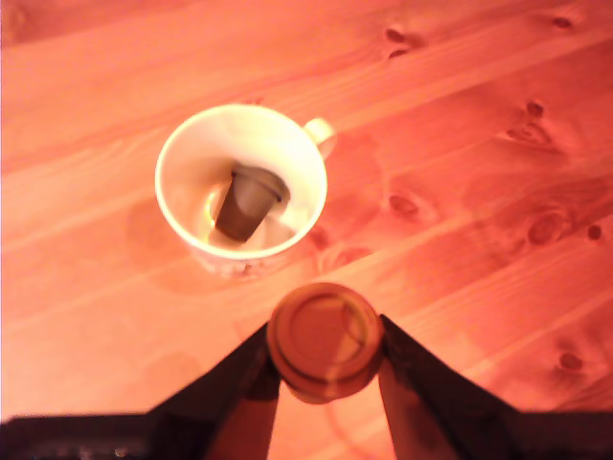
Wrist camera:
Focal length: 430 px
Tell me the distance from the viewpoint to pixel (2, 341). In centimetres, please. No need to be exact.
~24 centimetres.

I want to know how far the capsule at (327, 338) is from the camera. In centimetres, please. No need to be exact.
~11 centimetres.

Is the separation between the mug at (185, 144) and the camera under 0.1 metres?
No.

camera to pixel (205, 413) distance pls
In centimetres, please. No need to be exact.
~8 centimetres.

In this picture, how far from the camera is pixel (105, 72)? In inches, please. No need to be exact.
~12 inches.

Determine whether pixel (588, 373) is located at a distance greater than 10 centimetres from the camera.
Yes.

